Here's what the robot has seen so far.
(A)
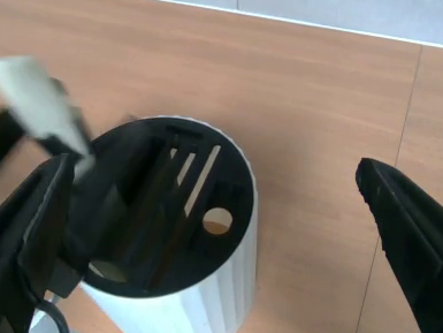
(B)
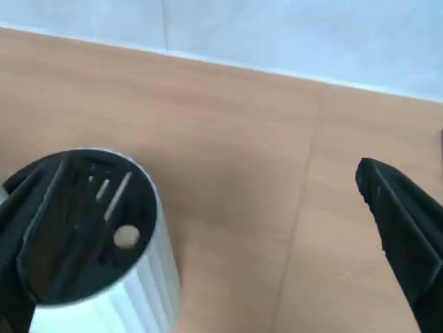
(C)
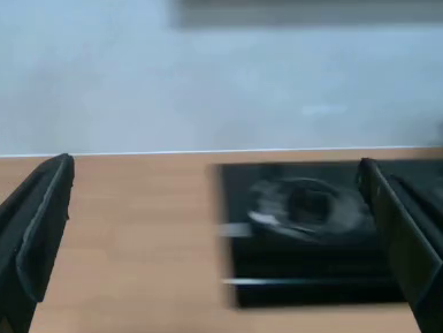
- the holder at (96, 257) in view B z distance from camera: 278 mm.
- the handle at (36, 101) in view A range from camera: 223 mm.
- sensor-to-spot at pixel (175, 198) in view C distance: 716 mm.
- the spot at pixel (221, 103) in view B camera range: 715 mm.
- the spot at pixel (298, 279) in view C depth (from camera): 575 mm.
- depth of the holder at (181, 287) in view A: 228 mm.
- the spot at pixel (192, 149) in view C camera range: 889 mm.
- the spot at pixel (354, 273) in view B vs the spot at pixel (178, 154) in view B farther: The spot at pixel (178, 154) in view B.
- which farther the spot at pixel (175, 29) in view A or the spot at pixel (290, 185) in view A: The spot at pixel (175, 29) in view A.
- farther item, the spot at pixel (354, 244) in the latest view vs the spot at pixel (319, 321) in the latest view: The spot at pixel (354, 244) in the latest view.
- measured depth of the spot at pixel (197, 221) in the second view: 540 mm.
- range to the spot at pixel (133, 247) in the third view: 603 mm.
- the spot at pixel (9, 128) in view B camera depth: 669 mm.
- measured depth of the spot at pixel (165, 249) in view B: 330 mm.
